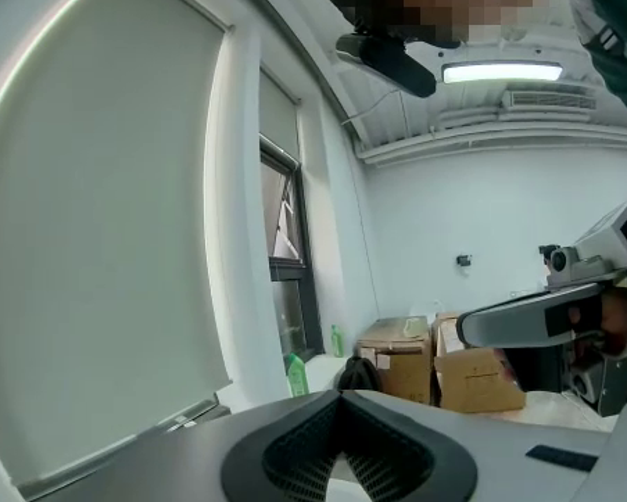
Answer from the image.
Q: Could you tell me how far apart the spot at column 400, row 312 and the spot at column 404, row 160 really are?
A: The distance separating the spot at column 400, row 312 and the spot at column 404, row 160 is roughly 195 cm.
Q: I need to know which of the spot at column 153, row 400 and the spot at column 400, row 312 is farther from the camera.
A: As for the spot at column 153, row 400 and the spot at column 400, row 312, the farther away is the spot at column 400, row 312.
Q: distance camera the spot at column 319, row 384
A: From where the picture was taken, the spot at column 319, row 384 is about 92 cm away.
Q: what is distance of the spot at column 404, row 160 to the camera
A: The distance between the lens and the spot at column 404, row 160 is 250 cm.
